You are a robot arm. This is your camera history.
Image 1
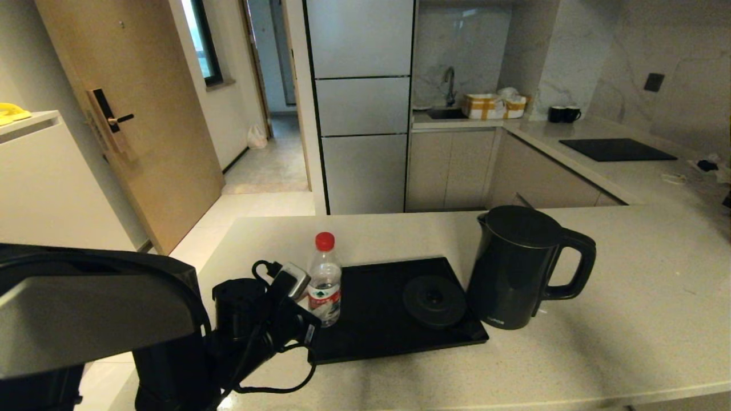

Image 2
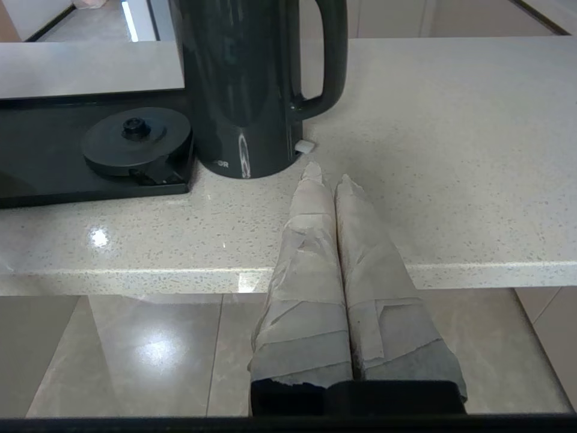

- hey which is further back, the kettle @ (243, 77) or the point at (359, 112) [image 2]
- It would be the point at (359, 112).
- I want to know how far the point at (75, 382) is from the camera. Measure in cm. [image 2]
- I'd say 119.3 centimetres.
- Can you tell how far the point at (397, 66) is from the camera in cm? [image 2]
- 68.4 centimetres, roughly.
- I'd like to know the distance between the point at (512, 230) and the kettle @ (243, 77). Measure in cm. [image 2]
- Estimated: 32.1 centimetres.
